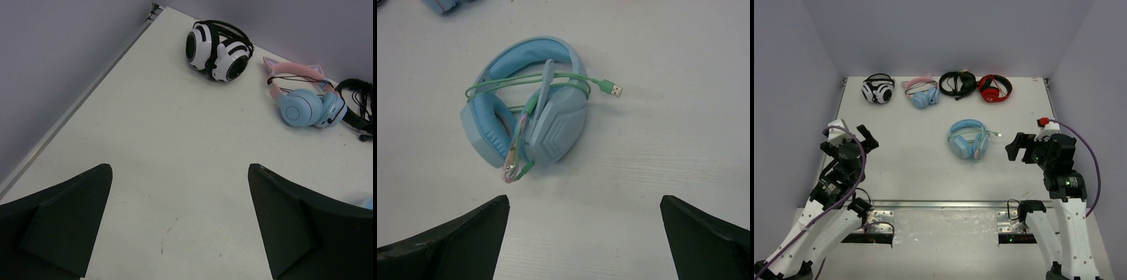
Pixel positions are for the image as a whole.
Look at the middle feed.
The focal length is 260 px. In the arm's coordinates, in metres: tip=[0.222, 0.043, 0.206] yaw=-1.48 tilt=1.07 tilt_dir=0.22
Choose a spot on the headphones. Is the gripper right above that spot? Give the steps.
Headphones: pixel (531, 111)
Where the gripper would land: (622, 206)
Gap right in the picture ~ -0.092 m
Gap up in the picture ~ 0.111 m
Picture right, in the arm's axes = (cos(yaw), sin(yaw)) = (cos(-1.48), sin(-1.48)) = (0.091, -0.996)
Picture up, in the arm's axes = (-sin(yaw), cos(yaw)) = (0.996, 0.091)
Move = gap right * picture right + gap up * picture up = -0.092 * (0.091, -0.996) + 0.111 * (0.996, 0.091) = (0.102, 0.102) m
New position = tip + move = (0.222, 0.043) + (0.102, 0.102) = (0.324, 0.145) m
Distance to move = sqrt(0.102**2 + 0.102**2) = 0.144 m
Lined up (within 0.02 m)? 0.144 >= 0.02, so no
